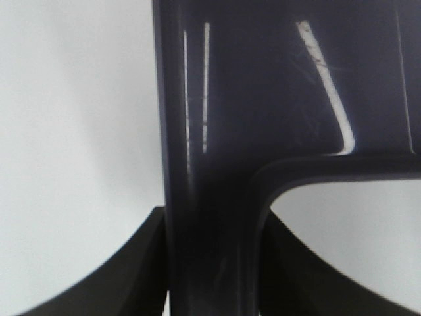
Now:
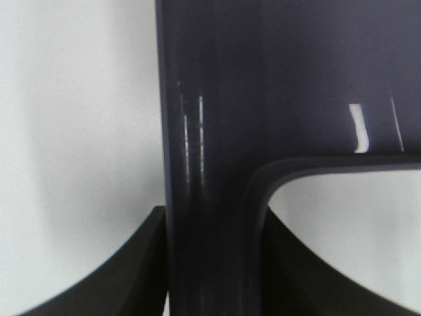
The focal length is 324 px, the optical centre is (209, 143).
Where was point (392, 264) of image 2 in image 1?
out of view
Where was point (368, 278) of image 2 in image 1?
[416, 241]
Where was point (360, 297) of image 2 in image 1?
on the gripper
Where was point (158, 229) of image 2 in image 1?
on the gripper
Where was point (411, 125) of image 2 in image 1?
out of view
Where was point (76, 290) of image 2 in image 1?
on the gripper
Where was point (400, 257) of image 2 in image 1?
out of view
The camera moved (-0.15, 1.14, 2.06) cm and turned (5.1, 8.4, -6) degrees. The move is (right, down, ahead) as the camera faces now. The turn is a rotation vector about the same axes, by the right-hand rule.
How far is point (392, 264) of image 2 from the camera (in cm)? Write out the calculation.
Same point in image 1: out of view, so can't triangulate
Depth by eye ≈ 16.9 cm
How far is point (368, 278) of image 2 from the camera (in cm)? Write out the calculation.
Same point in image 1: (416, 241)
Lens distortion: small
Without the rotation = (416, 241) rotated by (-5.1, -8.4, 6) degrees = (348, 283)
Parallax in x = 348 − 368 = -20 px
Pixels from centre = 348 − 209 = 139 px
Depth = (focal length × move right − pixels from centre × move ahead) / parallax = (324 × (-0.15) − 139 × 2.06) / (-20) = (-48.6 − 286.34) / (-20) = -334.94 / (-20) = 16.7 cm
